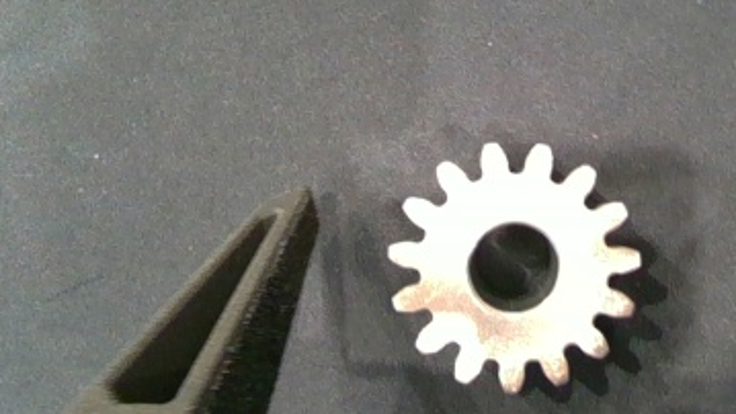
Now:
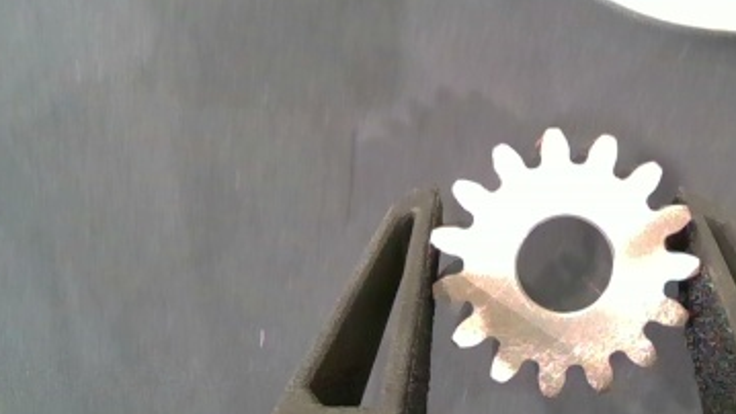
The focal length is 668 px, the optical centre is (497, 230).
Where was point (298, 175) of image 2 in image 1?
out of view
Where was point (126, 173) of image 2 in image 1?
out of view
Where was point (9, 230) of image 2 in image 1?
out of view
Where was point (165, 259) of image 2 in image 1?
out of view
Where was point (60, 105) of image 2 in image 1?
out of view
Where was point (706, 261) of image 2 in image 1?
on the gripper
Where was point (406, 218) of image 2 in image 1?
on the gripper
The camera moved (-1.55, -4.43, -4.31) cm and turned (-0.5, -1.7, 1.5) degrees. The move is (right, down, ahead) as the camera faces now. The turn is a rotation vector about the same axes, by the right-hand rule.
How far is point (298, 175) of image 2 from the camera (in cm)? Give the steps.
In image 1: out of view, so can't triangulate
Estimated depth ~ 18.3 cm
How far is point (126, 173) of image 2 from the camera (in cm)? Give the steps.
In image 1: out of view, so can't triangulate
Estimated depth ~ 18.4 cm
